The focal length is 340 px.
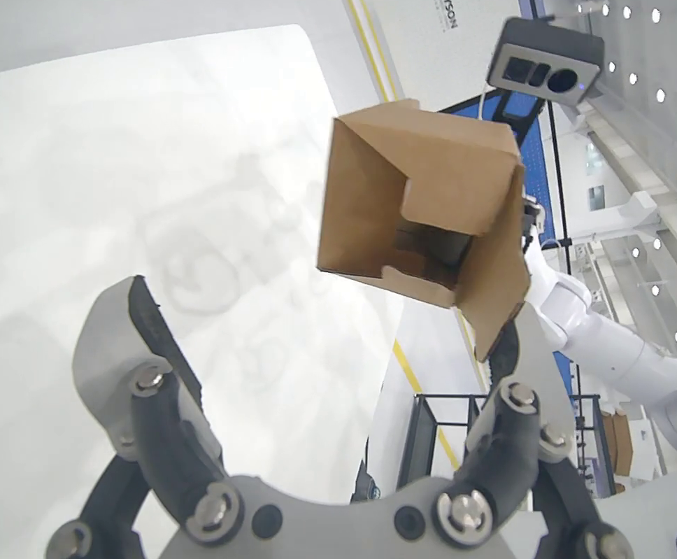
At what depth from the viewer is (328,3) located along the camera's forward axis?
2.131 metres

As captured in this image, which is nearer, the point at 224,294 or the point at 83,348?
the point at 83,348

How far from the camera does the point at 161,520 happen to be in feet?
0.800

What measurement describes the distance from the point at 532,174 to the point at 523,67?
9.380 ft

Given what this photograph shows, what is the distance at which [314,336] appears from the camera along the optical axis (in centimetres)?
46.2

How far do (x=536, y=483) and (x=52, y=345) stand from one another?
0.858ft

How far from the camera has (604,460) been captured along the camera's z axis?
1.553 meters

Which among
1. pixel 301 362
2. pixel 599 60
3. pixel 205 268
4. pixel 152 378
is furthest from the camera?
pixel 301 362

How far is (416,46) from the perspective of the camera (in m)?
2.469

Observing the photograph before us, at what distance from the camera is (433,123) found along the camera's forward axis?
0.151 metres

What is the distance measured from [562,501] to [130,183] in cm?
31.7

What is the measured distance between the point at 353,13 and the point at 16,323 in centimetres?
300.3

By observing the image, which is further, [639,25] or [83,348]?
[639,25]

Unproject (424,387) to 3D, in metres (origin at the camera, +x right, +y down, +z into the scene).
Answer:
(0.647, 0.818, 2.498)

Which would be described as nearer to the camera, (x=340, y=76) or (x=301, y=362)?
(x=301, y=362)

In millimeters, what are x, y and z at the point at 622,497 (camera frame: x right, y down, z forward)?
(383, 294, 412)

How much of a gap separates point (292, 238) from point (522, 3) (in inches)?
107.25

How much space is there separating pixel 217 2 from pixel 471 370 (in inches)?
145.40

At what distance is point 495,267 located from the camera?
5.12 inches

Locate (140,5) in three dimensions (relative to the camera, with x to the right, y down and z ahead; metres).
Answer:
(-0.609, -0.843, 0.990)

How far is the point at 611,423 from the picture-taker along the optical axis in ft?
5.395

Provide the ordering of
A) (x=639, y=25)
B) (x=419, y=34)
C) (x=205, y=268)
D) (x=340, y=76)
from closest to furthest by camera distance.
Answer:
(x=205, y=268)
(x=340, y=76)
(x=419, y=34)
(x=639, y=25)

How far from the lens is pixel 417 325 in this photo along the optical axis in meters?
2.618
